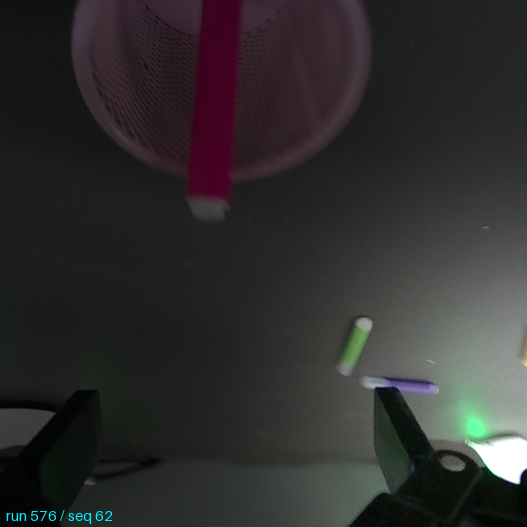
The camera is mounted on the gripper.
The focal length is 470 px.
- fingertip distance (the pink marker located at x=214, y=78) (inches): 5
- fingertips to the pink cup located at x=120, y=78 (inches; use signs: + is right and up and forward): (-2, 5, 1)
